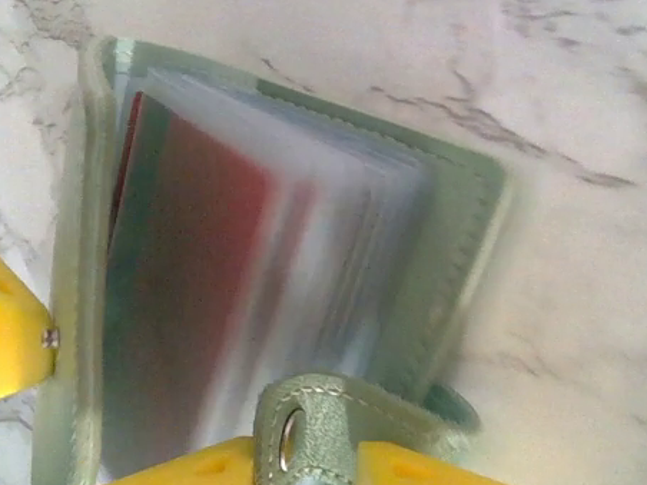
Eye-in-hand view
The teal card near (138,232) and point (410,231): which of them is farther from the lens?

the teal card near (138,232)

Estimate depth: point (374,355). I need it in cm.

10.6 cm

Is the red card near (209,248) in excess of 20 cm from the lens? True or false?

false

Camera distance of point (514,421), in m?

0.097 m

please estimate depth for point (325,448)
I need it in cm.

9.5 cm

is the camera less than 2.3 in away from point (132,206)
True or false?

false

